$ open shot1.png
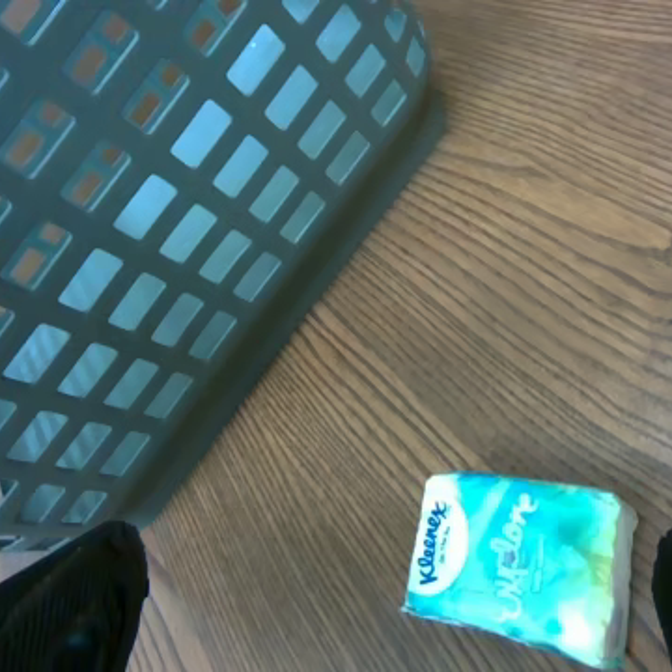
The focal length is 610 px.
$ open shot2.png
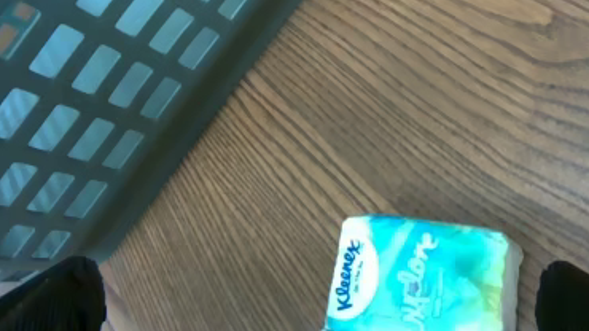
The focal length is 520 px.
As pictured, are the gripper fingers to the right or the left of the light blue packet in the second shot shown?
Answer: left
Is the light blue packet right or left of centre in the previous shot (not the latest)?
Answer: right
